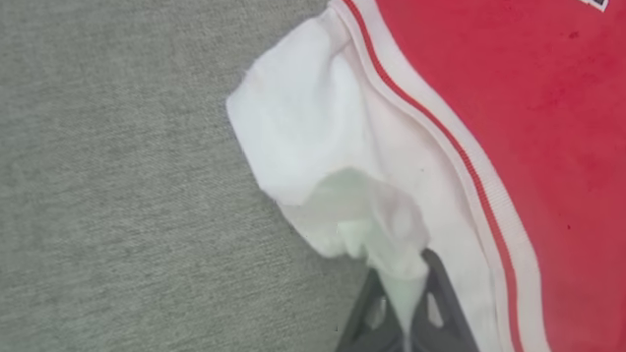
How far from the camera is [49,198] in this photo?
0.562 feet

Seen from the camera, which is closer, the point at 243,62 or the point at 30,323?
the point at 30,323

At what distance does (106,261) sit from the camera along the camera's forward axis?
0.16 m

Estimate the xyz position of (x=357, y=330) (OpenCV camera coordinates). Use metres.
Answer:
(0.007, 0.026, 0.079)

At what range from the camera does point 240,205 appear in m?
0.17

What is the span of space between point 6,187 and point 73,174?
20 mm

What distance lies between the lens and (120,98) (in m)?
0.18

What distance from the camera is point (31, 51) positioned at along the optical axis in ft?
0.63

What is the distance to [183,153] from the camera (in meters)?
0.18

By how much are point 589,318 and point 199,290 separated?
0.425 ft

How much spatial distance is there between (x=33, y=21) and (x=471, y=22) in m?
0.16

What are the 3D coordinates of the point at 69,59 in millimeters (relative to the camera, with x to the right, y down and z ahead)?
(-81, -39, 190)

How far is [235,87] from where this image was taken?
0.18m

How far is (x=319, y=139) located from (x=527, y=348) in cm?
9.8

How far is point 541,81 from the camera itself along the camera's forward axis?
0.18m

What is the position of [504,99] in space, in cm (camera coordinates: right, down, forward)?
(7.2, -3.0, 17.6)

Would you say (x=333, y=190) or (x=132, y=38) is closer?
(x=333, y=190)

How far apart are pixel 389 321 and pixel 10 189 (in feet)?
0.47

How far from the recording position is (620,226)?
0.16 metres

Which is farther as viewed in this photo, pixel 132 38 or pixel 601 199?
pixel 132 38

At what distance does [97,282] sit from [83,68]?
0.245 ft
